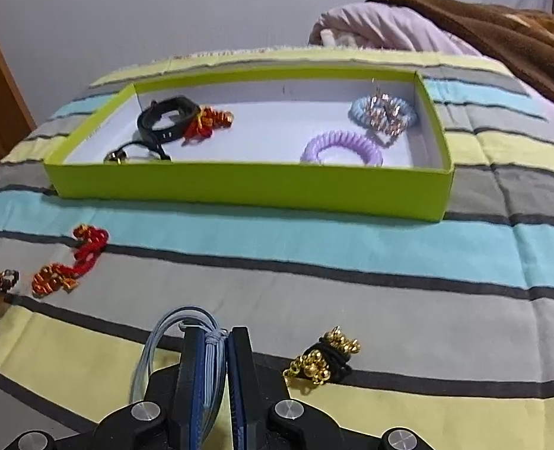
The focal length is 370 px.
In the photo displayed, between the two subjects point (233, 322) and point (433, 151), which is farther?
point (433, 151)

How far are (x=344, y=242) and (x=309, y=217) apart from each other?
1.05 inches

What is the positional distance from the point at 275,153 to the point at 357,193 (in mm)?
85

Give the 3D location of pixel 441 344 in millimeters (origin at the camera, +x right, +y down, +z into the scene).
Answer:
(74, 50, 143)

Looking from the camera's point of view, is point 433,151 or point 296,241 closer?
point 296,241

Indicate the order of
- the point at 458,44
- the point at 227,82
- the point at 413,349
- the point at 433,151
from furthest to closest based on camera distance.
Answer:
the point at 458,44 > the point at 227,82 > the point at 433,151 > the point at 413,349

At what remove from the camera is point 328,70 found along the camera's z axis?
29.8cm

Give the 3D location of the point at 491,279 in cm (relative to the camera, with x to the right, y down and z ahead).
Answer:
(11.2, 2.5, 16.3)

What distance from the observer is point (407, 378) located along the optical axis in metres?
0.14

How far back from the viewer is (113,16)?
3.437 feet

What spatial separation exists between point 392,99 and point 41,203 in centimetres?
29.6

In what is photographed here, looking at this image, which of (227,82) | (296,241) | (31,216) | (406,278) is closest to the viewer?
(406,278)

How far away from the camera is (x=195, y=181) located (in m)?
0.21

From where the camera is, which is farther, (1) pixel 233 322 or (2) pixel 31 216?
(2) pixel 31 216

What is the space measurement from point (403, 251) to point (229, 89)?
227 mm

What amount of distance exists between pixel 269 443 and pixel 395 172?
147mm

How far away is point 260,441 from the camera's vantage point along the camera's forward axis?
0.07 m

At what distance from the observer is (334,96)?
309mm

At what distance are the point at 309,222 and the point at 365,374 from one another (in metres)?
0.09

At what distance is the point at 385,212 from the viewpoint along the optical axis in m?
0.20

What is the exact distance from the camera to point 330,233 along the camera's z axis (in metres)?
0.20

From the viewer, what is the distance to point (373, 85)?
11.57 inches

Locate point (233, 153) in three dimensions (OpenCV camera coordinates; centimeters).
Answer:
(-3.1, -5.3, 26.5)
